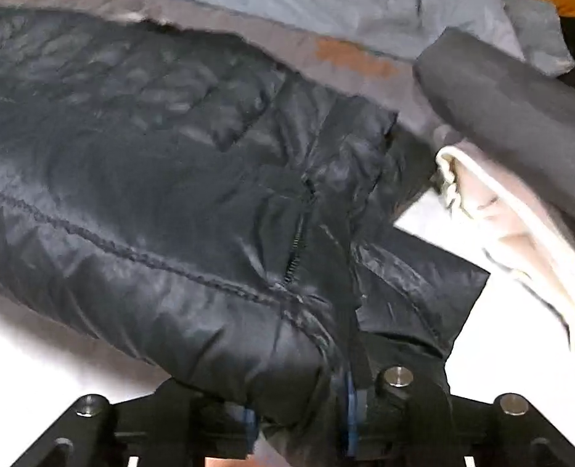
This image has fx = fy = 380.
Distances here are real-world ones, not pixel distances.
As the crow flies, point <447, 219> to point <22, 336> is 14 inches.
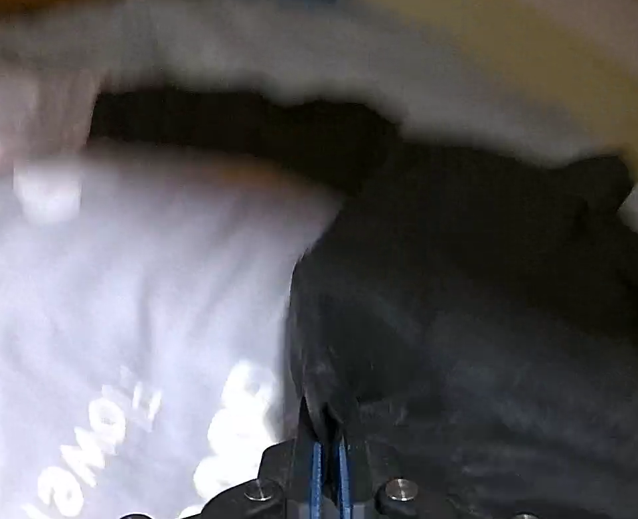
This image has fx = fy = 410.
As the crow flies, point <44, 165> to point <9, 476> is 13 inches.
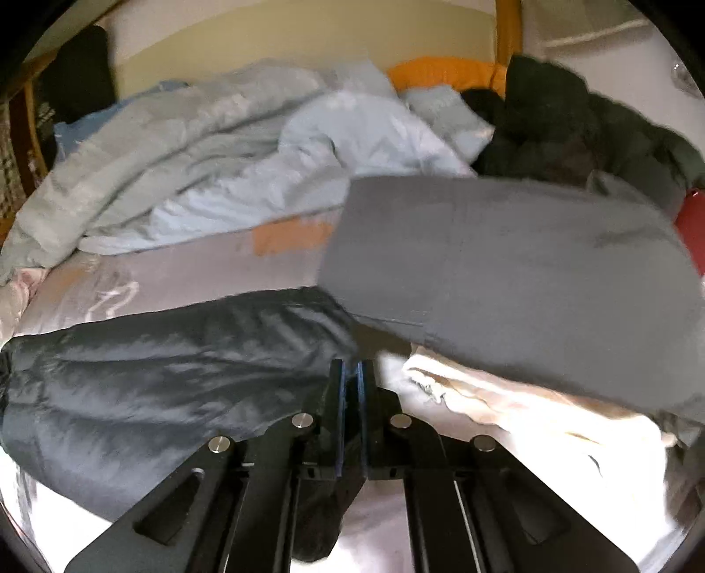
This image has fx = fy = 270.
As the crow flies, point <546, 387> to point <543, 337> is 1 inch.
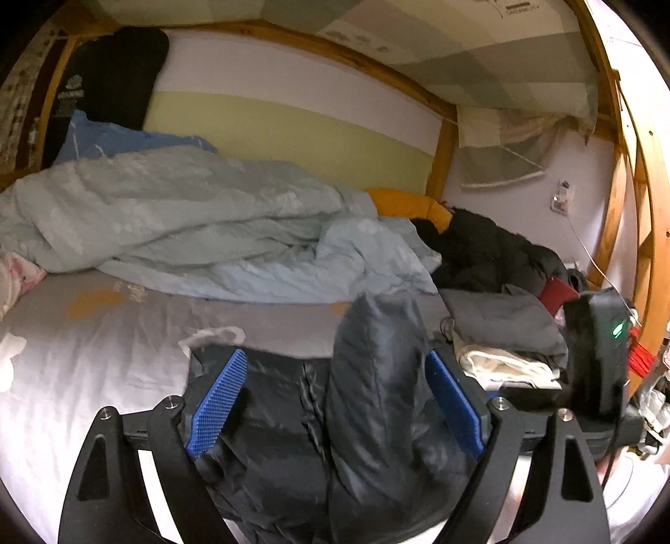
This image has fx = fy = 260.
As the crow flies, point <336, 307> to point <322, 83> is 38 inches.
